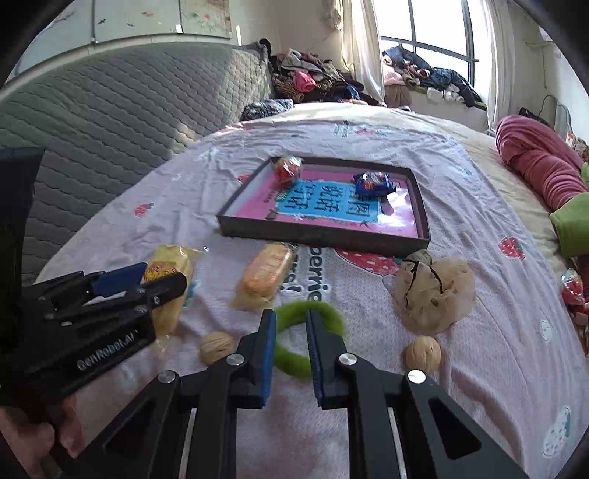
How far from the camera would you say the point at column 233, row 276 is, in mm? approx. 268 mm
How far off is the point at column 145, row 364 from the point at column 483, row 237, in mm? approx. 489 mm
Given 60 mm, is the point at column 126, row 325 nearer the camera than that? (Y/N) N
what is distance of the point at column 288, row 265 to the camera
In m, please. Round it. approx. 0.26 m
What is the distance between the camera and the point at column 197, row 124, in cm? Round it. approx. 82 cm
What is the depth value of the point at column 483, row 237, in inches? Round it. approx. 11 in
